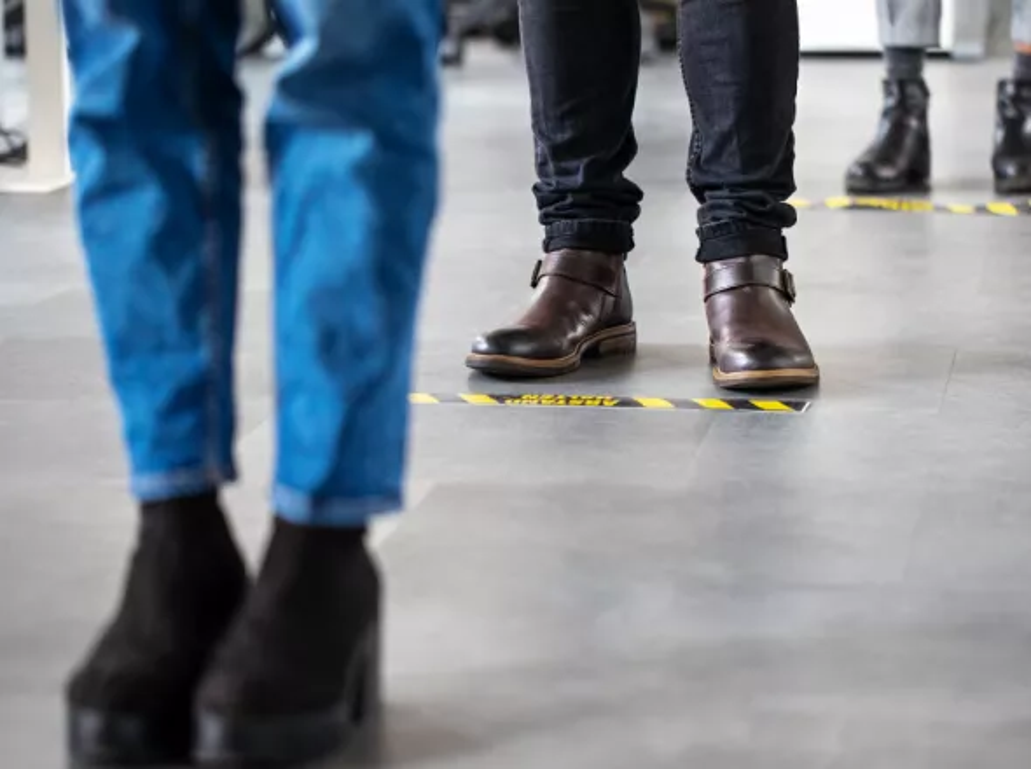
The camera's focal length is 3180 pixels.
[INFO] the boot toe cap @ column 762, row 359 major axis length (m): 0.10
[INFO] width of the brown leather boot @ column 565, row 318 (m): 0.11
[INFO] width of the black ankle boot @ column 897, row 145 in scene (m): 0.09
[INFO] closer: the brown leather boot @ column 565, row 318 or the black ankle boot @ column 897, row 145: brown leather boot
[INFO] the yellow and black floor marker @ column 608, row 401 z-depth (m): 3.21
